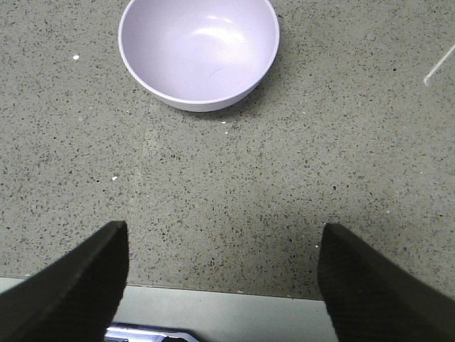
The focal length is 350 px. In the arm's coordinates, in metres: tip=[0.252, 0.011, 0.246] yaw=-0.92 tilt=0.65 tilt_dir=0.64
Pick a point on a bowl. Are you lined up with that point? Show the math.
Bowl: pixel (200, 50)
Going straight down, the gripper lands at: (219, 254)
Gap right in the image ≈ -0.024 m
Gap up in the image ≈ 0.193 m
Image right, in the arm's axes = (cos(yaw), sin(yaw)) = (cos(-0.92), sin(-0.92)) = (0.606, -0.796)
Image up, in the arm's axes = (-sin(yaw), cos(yaw)) = (0.796, 0.606)
Move = gap right × image right + gap up × image up = -0.024 × (0.606, -0.796) + 0.193 × (0.796, 0.606) = (0.139, 0.136) m
Goal = tip + move = (0.252, 0.011) + (0.139, 0.136) = (0.391, 0.147) m
Length of the move = √(0.139² + 0.136²) = 0.194 m
Lined up (within 0.02 m)? 0.194 ≥ 0.02, so no
